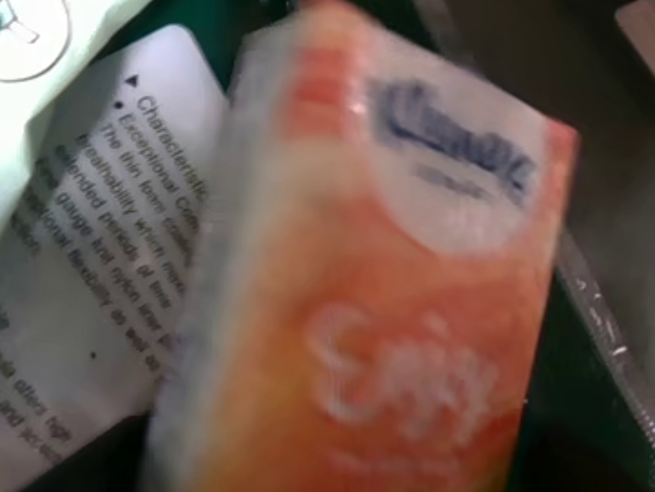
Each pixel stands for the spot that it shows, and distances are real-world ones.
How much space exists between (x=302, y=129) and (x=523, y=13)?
59mm

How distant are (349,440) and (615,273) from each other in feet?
0.248

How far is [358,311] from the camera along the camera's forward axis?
7.3 cm

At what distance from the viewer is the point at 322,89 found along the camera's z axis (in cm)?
7.1

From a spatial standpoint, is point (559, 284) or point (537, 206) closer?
point (537, 206)

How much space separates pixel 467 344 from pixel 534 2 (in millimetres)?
65

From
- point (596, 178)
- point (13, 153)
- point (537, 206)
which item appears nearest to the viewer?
point (13, 153)

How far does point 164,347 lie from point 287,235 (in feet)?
0.107

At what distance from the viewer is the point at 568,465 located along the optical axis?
3.06 inches

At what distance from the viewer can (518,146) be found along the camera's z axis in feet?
0.270

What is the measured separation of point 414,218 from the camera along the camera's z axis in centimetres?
7.6

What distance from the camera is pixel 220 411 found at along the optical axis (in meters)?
0.071

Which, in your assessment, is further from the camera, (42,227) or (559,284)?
(559,284)

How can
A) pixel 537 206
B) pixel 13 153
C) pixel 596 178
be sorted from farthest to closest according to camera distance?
pixel 596 178 → pixel 537 206 → pixel 13 153

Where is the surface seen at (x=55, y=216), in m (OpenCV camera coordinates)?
(-0.039, -0.004, 0.085)

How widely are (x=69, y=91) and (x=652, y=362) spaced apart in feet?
0.403

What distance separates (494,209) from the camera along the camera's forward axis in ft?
0.265

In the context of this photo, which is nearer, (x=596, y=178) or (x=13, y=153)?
(x=13, y=153)

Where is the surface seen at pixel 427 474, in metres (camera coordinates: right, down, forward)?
(0.013, 0.031, 0.079)

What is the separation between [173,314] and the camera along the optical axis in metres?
0.090

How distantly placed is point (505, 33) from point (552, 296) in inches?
2.02

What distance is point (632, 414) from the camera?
12.4 cm

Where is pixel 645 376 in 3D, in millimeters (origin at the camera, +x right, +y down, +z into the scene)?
(68, 28, 124)
